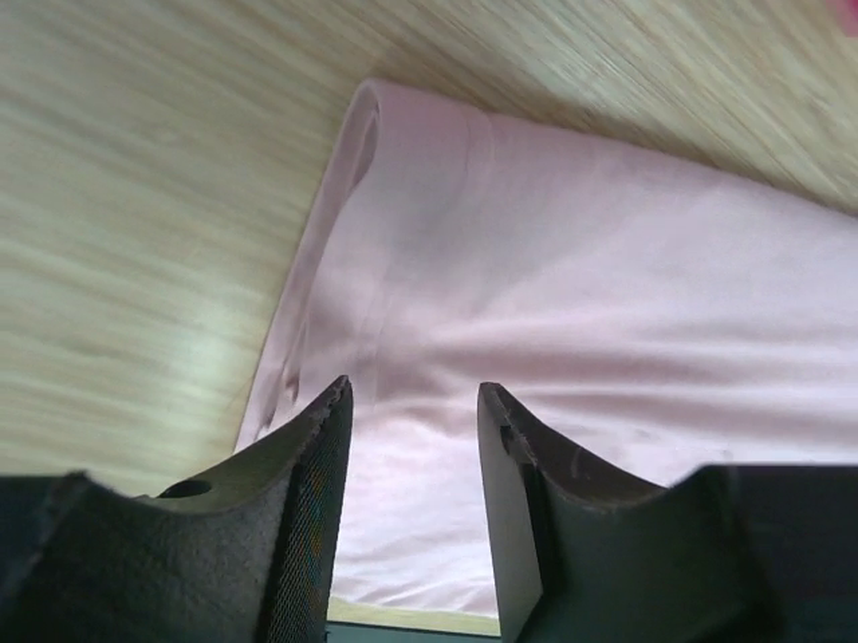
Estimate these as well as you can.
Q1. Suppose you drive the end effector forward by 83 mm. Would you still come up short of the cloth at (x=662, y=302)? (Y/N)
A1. N

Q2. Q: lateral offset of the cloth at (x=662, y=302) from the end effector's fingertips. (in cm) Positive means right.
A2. 8.5

